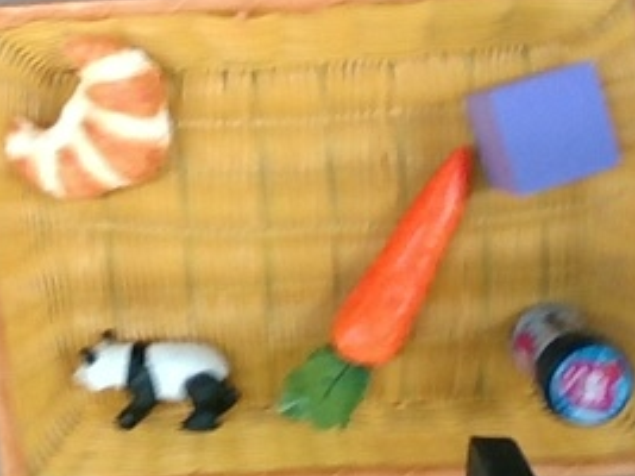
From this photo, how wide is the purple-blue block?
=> roughly 3.0 inches
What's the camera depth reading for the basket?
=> roughly 22.5 inches
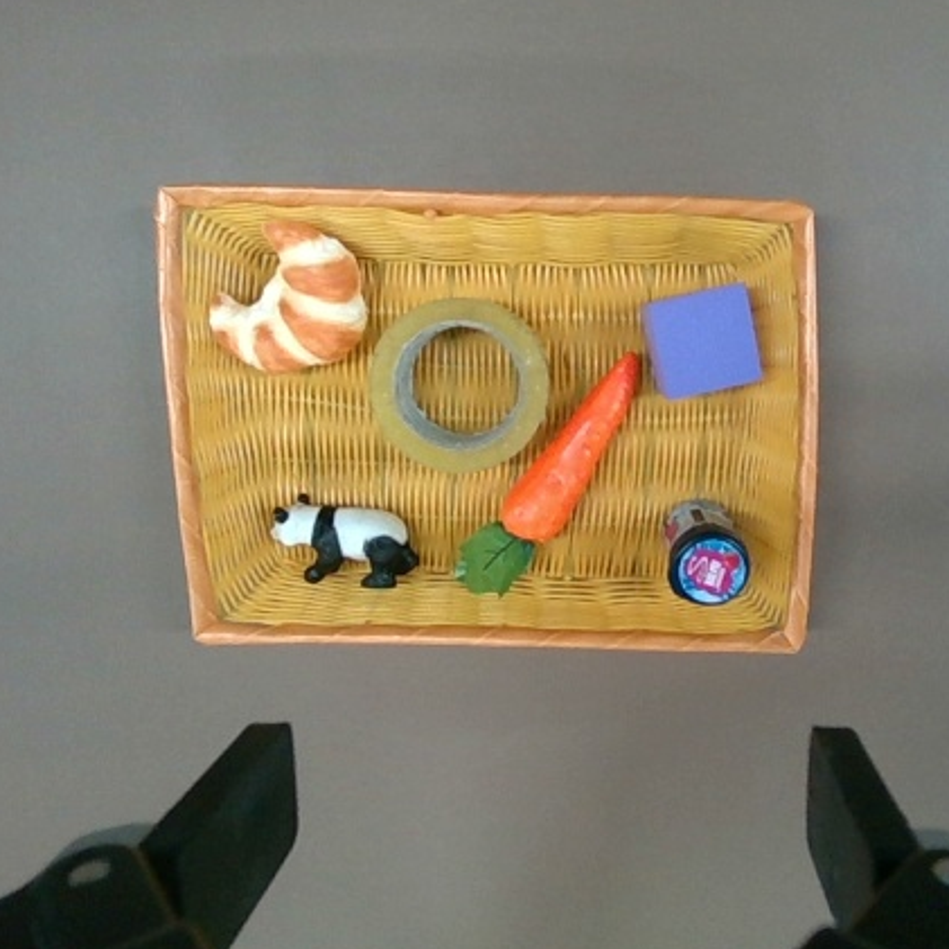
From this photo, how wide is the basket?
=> roughly 11.0 inches
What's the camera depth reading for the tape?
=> roughly 21.8 inches
